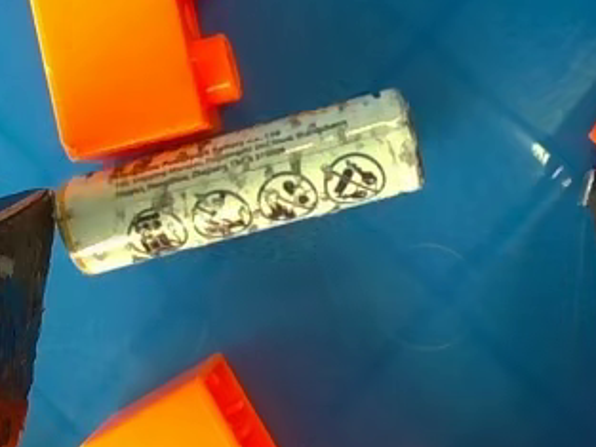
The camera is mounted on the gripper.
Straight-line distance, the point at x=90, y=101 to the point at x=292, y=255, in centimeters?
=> 3.3 centimeters
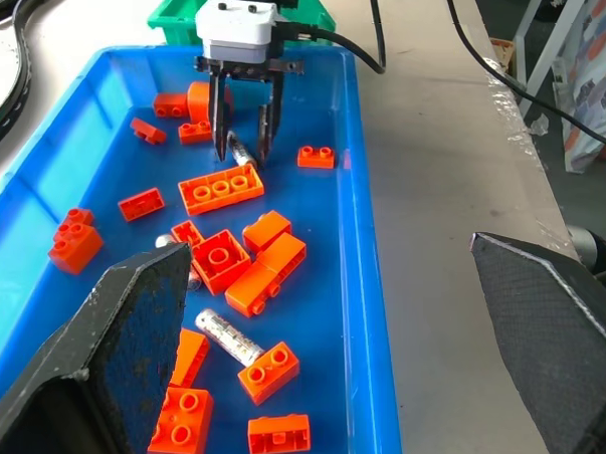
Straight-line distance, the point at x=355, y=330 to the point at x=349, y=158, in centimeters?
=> 11.3 centimeters
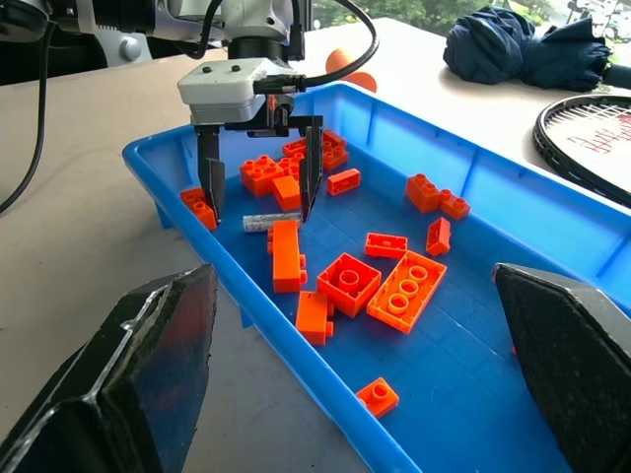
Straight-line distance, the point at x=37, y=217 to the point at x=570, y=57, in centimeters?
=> 67.9 centimeters
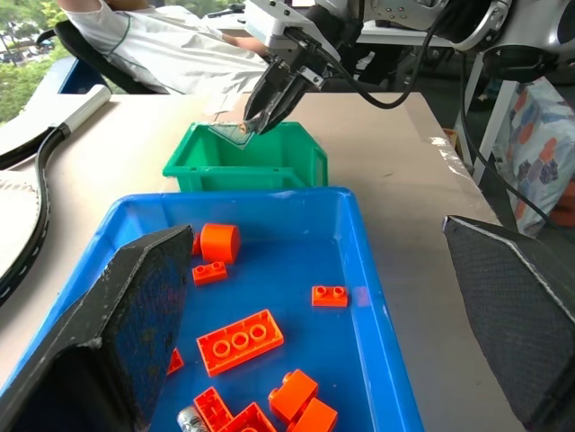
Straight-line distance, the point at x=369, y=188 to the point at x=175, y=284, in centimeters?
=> 38.3 centimeters
